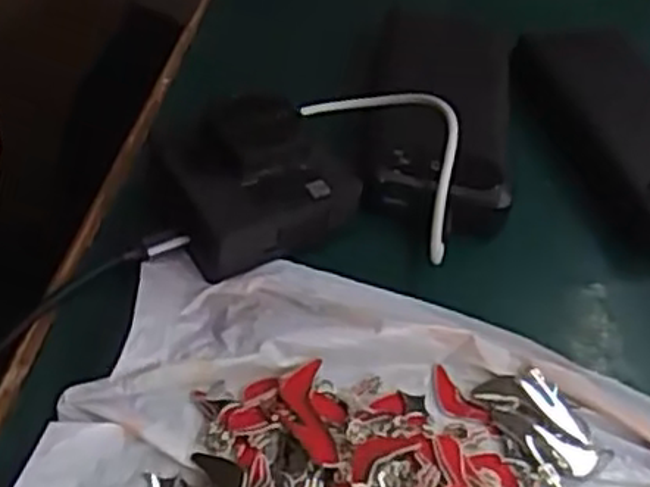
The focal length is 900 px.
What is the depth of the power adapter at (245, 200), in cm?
40.8
